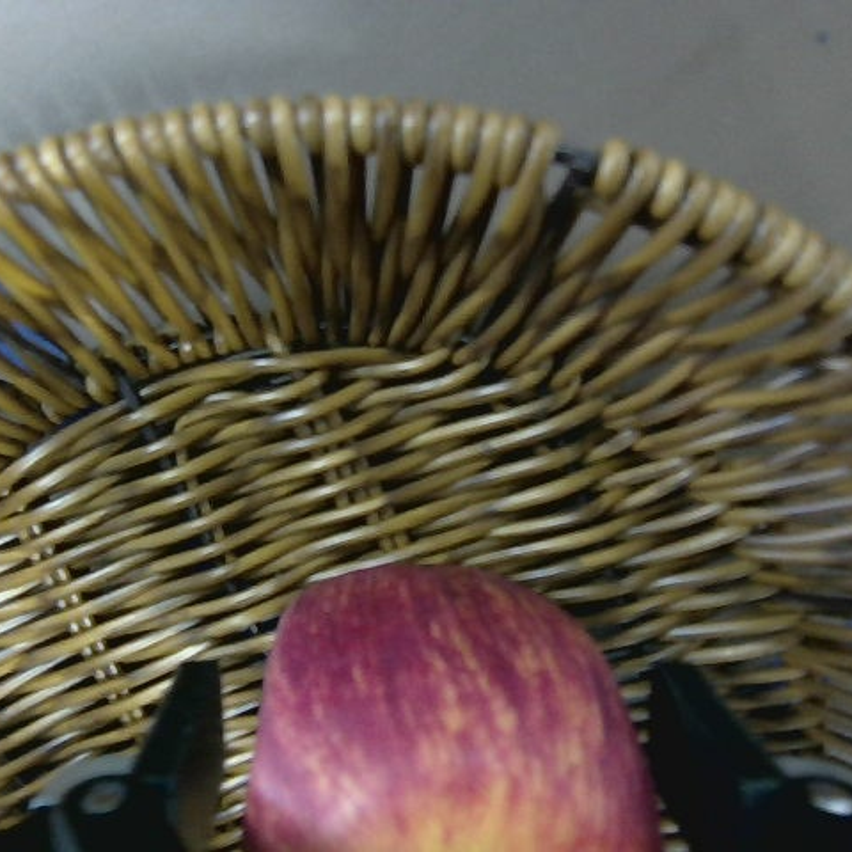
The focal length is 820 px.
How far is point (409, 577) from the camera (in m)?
0.126
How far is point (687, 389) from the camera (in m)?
0.129
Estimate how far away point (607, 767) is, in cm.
10.1
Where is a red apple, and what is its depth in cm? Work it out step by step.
Pixel: (444, 714)
Endpoints: (263, 708), (623, 708)
Size in the image = 623 - 263 = 360 px
Actual size ≈ 4.8 cm
Depth = focal length × actual size / size in the image = 820 × 4.8 / 360 = 10.9 cm
